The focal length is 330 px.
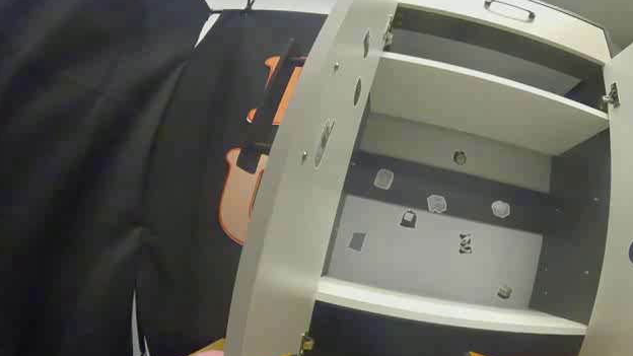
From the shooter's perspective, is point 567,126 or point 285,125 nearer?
point 285,125

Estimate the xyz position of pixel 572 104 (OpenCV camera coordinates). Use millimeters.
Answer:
(453, -167, 441)

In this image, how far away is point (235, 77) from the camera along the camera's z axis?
3.511 feet

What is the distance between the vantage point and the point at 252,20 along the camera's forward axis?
112.8 cm

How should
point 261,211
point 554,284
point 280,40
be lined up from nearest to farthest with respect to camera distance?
point 261,211, point 554,284, point 280,40

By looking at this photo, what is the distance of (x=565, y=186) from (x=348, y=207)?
0.51 m

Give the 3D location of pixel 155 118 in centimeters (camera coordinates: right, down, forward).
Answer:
(-54.0, -22.8, 96.6)

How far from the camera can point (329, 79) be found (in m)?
0.26

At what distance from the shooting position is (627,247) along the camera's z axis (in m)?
0.30

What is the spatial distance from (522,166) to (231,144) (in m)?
0.85

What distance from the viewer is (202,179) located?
101.8cm

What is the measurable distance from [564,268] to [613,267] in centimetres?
17.2

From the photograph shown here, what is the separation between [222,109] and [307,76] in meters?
0.89

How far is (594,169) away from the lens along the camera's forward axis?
0.46 meters

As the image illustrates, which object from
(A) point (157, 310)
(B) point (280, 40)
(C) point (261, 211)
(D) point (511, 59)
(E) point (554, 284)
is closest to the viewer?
(C) point (261, 211)

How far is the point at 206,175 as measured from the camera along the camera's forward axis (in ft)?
3.33

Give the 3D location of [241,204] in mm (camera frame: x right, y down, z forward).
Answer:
(-232, 88, 978)

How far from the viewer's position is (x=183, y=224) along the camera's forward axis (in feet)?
3.23

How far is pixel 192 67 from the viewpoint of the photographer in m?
1.09

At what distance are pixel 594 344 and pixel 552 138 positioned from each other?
505mm

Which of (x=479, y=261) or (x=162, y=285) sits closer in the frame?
(x=479, y=261)

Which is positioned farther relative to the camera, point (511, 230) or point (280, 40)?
point (280, 40)

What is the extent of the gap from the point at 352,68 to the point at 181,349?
1121 mm
